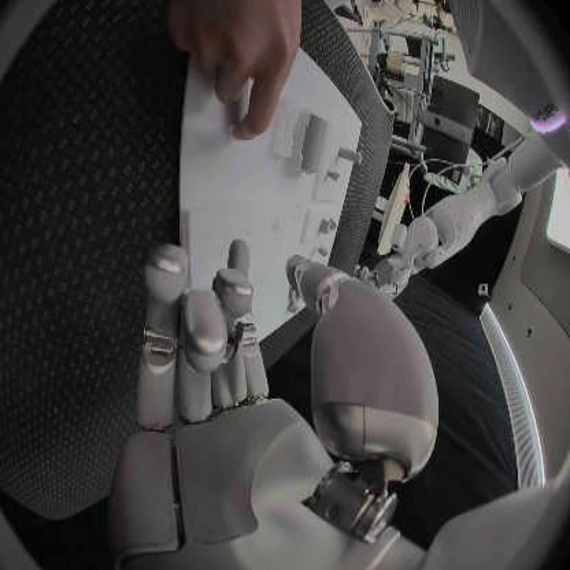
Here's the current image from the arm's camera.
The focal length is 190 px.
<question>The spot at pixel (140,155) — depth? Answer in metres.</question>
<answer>I'd say 0.102 m.</answer>
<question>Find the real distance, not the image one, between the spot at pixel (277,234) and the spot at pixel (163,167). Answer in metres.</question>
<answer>~0.175 m</answer>
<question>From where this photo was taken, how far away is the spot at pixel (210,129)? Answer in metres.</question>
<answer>The camera is 0.134 m from the spot at pixel (210,129).</answer>
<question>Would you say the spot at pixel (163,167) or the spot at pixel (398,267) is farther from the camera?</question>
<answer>The spot at pixel (398,267) is further.</answer>
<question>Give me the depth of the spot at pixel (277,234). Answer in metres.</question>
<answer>Maybe 0.271 m.</answer>
